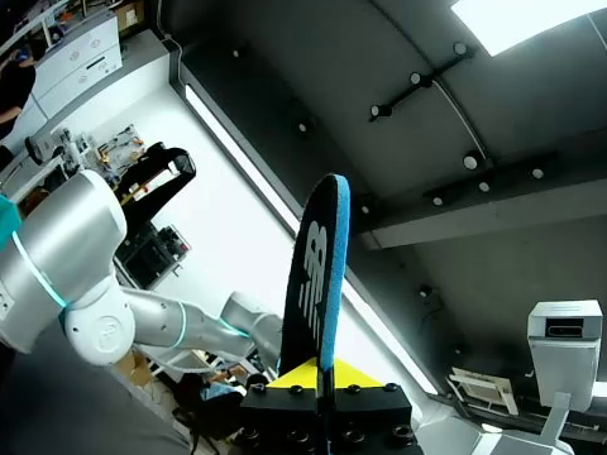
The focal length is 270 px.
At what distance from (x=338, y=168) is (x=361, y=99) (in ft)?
3.54

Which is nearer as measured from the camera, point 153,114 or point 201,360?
point 201,360

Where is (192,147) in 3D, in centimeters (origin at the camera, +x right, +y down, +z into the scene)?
(-143.6, -105.7, 315.0)

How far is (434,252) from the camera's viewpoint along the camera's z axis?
115.65 inches

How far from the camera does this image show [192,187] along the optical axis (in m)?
3.04

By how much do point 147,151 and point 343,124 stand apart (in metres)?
2.10

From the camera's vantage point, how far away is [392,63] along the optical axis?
74.94 inches

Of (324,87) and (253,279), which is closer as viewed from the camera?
(324,87)

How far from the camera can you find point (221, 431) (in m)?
1.75

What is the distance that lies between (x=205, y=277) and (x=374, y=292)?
2.13 meters

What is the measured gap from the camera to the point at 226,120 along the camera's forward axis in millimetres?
2982

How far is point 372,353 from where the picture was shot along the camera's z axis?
3542mm

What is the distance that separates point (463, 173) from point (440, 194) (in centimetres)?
32.0

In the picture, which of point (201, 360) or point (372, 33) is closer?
point (372, 33)

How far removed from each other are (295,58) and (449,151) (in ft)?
6.47

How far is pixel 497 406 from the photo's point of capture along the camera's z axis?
7.748 feet

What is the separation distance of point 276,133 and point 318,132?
0.52 meters

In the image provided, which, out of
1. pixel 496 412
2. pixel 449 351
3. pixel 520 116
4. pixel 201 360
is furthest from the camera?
pixel 449 351

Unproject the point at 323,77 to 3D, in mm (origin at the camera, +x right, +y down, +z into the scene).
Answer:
(173, -1636, 2577)

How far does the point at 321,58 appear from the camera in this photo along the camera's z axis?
7.914 feet

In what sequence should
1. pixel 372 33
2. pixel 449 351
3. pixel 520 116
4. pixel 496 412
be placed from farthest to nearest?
pixel 449 351
pixel 496 412
pixel 372 33
pixel 520 116

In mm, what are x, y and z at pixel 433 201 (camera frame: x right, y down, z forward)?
(1235, -274, 2355)

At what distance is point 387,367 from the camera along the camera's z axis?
359.2 cm
